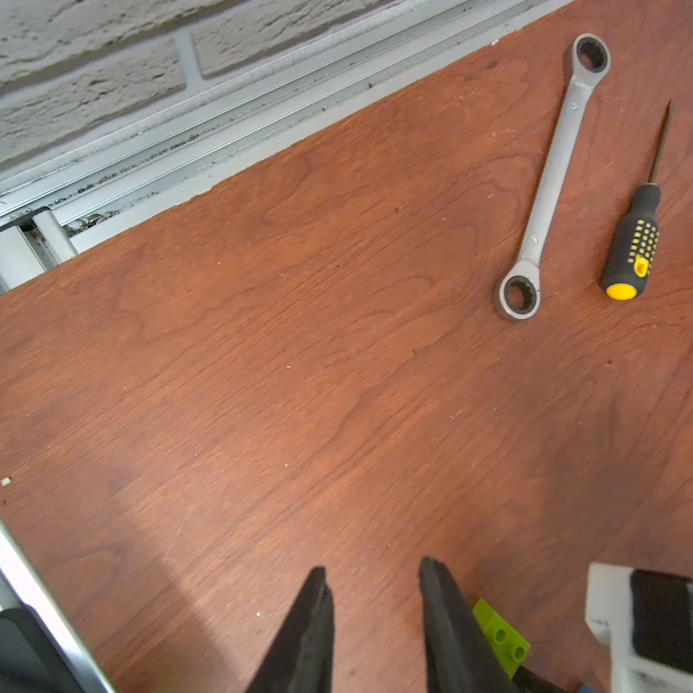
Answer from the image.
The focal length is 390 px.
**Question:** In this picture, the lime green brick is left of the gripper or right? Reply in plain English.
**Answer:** Horizontally, the lime green brick is offset from the gripper to the right.

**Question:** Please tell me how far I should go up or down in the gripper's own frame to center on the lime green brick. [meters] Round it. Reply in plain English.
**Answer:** The vertical component of the lime green brick's offset from the gripper axis, in the wrist image, is 0.17 metres down.

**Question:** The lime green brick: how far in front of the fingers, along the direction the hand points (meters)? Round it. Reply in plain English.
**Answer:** Only counting the approach direction, the lime green brick is forward of the fingertip plane by 0.08 metres.

